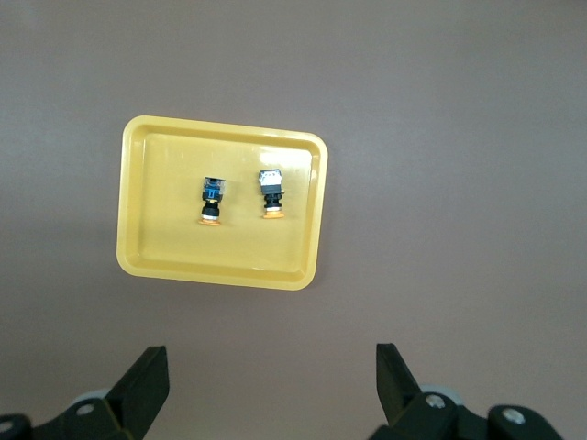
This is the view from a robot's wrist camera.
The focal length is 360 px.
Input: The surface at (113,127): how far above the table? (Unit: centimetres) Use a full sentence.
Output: Relative to the table, the height of the surface at (113,127) is 0.0 cm.
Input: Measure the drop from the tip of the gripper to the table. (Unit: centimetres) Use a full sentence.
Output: To bring its tips level with the table, the hand must descend 45.1 cm.
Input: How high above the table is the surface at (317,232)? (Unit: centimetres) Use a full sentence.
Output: Relative to the table, the height of the surface at (317,232) is 2.3 cm.
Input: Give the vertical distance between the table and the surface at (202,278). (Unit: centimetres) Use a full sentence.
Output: Measured up from the table, the surface at (202,278) is at 2.3 cm.
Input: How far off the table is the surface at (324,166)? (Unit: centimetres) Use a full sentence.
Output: The surface at (324,166) is 2.2 cm above the table.
